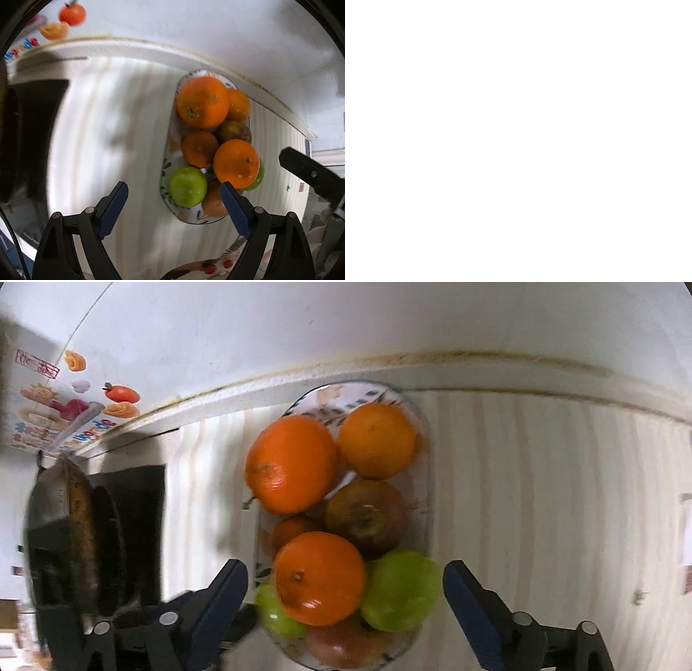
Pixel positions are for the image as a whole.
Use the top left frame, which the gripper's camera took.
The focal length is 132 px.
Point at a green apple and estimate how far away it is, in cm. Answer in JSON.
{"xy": [187, 186], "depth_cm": 15.6}
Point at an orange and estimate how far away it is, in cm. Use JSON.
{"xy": [236, 162], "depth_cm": 13.4}
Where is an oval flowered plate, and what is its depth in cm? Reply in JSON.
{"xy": [165, 170], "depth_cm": 18.2}
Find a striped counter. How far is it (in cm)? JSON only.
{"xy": [107, 133], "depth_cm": 18.9}
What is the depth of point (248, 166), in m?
0.132
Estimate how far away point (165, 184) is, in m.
0.180
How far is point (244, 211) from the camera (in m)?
0.070
